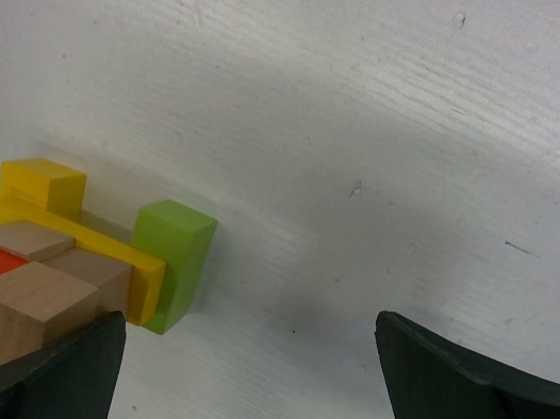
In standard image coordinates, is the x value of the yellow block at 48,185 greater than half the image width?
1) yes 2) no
2)
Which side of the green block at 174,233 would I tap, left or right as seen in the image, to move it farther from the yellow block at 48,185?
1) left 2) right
1)
